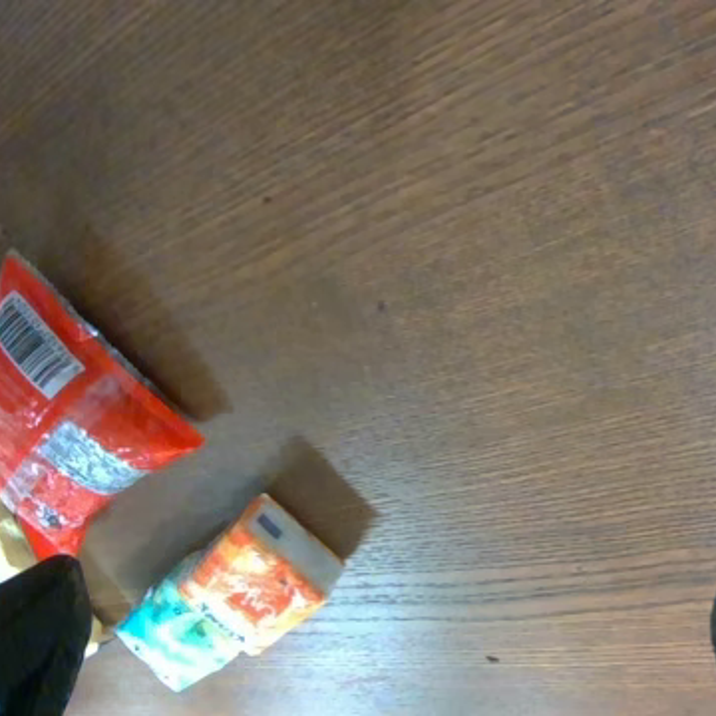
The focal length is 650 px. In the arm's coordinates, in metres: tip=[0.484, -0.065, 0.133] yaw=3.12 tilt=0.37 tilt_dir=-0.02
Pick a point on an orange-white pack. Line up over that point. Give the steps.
Orange-white pack: at (56, 418)
Going straight down, the gripper lands at: (554, 297)
Offset right in the image: about -0.203 m
Offset up in the image: about -0.072 m
Image right, in the arm's axes = (cos(yaw), sin(yaw)) = (cos(3.12), sin(3.12)) = (-1.000, 0.022)
Image up, in the arm's axes = (-sin(yaw), cos(yaw)) = (-0.022, -1.000)
Move = offset right * image right + offset up * image up = -0.203 * (-1.000, 0.022) + (-0.072) * (-0.022, -1.000) = (0.205, 0.068) m
Target = tip + move = (0.484, -0.065) + (0.205, 0.068) = (0.689, 0.003) m
Distance to move = sqrt(0.205^2 + 0.068^2) = 0.216 m
Lined up already (within 0.02 m)? 0.216 >= 0.02, so no
